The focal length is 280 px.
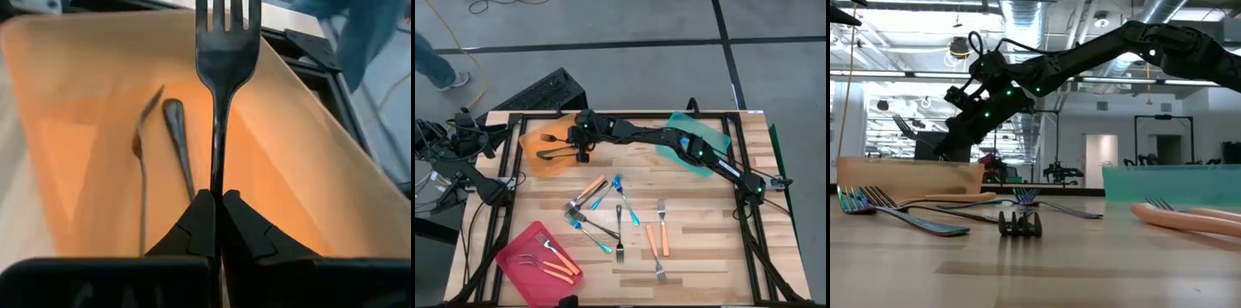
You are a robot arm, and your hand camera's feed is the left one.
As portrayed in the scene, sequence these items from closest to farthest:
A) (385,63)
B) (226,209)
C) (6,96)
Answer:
(226,209), (6,96), (385,63)

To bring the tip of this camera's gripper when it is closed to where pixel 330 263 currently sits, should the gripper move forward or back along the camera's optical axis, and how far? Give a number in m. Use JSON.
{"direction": "back", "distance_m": 0.073}

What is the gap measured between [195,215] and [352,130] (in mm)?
248

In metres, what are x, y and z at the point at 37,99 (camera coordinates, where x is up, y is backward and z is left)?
(0.044, -0.216, 0.137)

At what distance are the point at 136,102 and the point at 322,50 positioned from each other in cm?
24.0

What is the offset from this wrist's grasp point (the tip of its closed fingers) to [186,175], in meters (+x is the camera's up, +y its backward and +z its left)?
(0.002, -0.106, 0.019)

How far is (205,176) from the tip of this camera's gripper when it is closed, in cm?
11.2

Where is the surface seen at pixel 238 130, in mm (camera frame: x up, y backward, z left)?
(22, -262, -30)

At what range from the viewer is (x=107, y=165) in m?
0.202

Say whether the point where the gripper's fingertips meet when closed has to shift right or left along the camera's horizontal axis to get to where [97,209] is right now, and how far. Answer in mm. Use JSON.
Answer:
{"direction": "left", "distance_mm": 77}

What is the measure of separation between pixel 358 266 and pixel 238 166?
0.665 ft

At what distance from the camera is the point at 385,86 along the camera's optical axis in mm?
2160

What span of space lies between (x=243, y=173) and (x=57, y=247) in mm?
147

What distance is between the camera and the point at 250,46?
10.4 centimetres

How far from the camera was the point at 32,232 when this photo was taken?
0.162 meters

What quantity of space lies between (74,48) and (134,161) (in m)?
0.126

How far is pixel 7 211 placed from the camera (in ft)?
0.539

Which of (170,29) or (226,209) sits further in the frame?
(170,29)

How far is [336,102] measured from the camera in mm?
301

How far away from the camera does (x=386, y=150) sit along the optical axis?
172.8 centimetres

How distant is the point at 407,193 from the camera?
0.235 meters

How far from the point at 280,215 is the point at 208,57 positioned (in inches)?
6.17

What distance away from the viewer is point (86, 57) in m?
0.249

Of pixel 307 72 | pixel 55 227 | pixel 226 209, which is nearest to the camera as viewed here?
pixel 226 209

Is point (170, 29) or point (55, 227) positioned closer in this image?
point (55, 227)

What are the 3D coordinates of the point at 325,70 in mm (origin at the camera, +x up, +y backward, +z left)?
(96, -325, -137)
